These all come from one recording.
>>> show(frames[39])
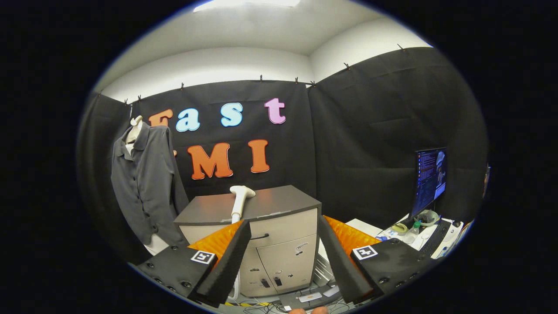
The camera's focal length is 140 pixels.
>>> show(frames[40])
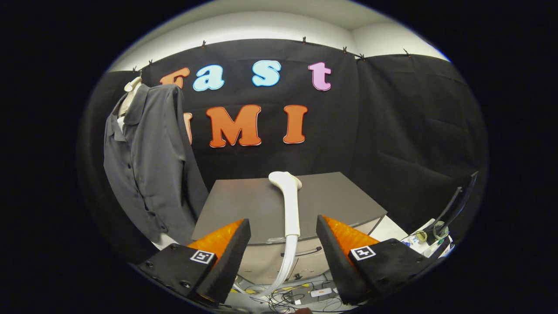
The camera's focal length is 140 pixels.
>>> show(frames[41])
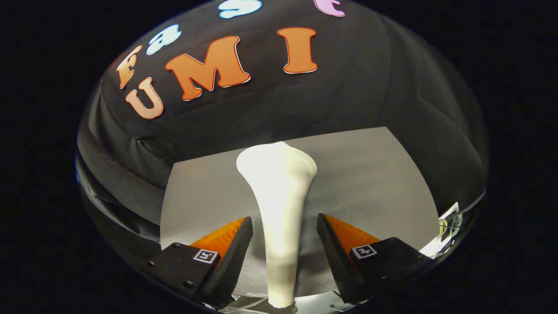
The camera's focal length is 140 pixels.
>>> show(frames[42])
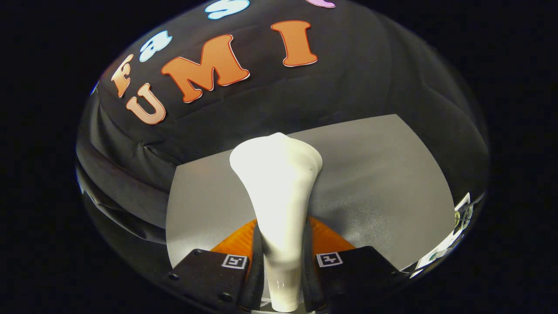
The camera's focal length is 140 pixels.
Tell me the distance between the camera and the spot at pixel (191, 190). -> 28.0 cm
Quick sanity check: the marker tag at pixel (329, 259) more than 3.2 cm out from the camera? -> yes
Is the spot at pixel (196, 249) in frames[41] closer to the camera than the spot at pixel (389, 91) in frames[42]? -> yes
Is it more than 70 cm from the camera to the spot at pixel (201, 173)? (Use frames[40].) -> yes
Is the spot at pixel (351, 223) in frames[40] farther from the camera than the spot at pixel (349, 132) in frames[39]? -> no
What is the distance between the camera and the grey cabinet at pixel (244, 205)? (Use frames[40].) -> 42.7 cm
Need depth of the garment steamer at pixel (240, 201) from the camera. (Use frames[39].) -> 51.5 cm
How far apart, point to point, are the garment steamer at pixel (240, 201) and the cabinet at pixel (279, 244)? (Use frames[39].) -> 25.6 cm
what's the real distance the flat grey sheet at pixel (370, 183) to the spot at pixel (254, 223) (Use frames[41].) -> 23.4 cm
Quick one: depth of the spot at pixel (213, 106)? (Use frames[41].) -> 66.7 cm
